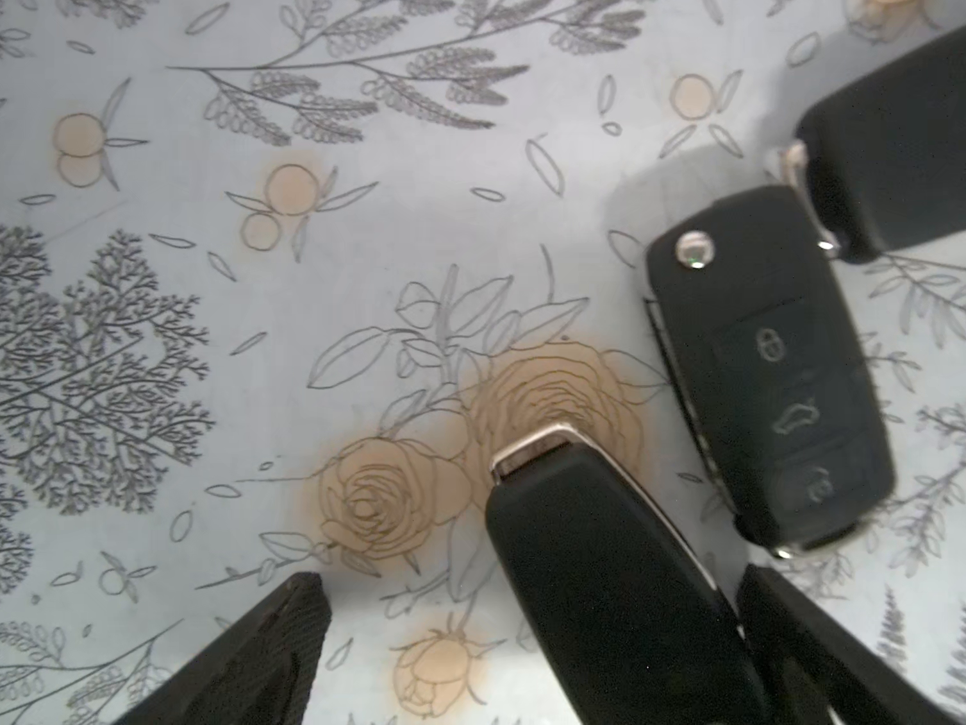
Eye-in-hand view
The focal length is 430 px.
Q1. If you had to point to where the black Audi key fob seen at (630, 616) isn't, would you point right or left of centre?
A1. left

Q2. Should a rope on the black Audi key fob be pulled rightwards to centre it in the frame?
A2. no

